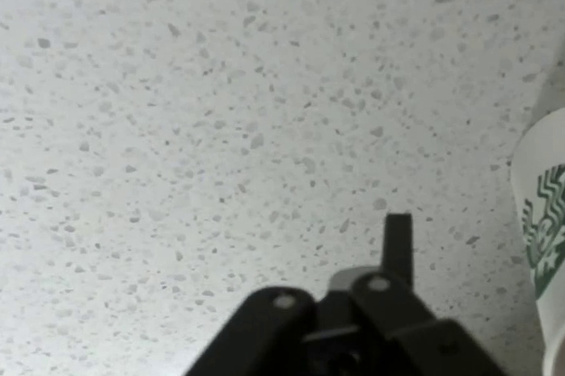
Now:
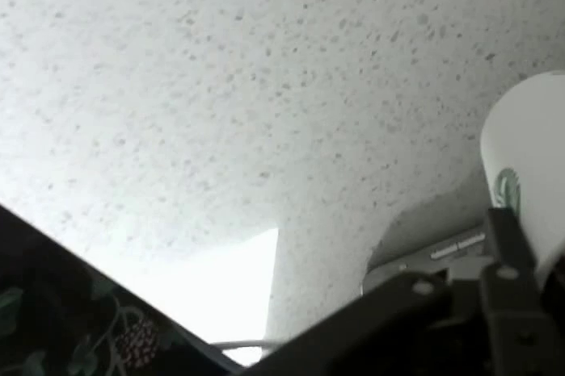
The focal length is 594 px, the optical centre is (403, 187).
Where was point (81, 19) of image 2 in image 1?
out of view
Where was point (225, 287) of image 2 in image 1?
out of view
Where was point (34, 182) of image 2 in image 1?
out of view
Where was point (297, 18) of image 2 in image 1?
[208, 209]
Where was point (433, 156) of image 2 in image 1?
hidden
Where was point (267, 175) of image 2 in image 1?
out of view
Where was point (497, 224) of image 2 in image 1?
on the gripper
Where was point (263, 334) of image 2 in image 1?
out of view
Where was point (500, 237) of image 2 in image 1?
on the gripper
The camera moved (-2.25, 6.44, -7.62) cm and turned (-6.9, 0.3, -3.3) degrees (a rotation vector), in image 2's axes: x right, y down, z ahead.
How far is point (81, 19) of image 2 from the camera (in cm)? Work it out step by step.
Match in image 1: out of view, so can't triangulate
Depth: about 30.0 cm
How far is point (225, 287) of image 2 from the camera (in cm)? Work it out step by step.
Match in image 1: out of view, so can't triangulate
Depth: about 43.4 cm
